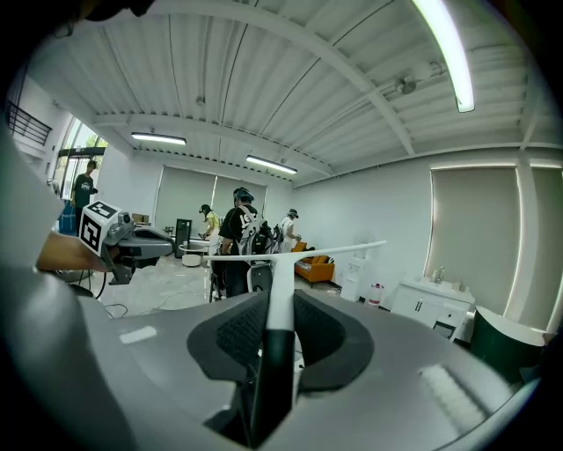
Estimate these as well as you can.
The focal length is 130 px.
How far from the camera would you say pixel (348, 179) is (meters)? Just the number.
=> 3.17
Tell me the distance from the viewpoint to pixel (203, 190). Report lengths in meters. Just the number.
=> 4.19
Less than 6 m between the lens and pixel (212, 136)? Return a boolean.
=> true
Depth of pixel (311, 267) from the viewer (meters)? Just the number.
=> 3.00
Which is closer to where the photo was taken from, pixel (300, 181) or pixel (317, 158)?
=> pixel (317, 158)
Can you tell how far pixel (186, 168) is from the camera (meters)? Just the number.
=> 3.84
Estimate, in the real 3D scene, the distance from pixel (212, 136) to pixel (317, 158). Report lengths in meters. Just the number.
=> 2.59
Tell me the distance between pixel (203, 190) and pixel (311, 267). Report lengths in meters. Just the number.
=> 4.20
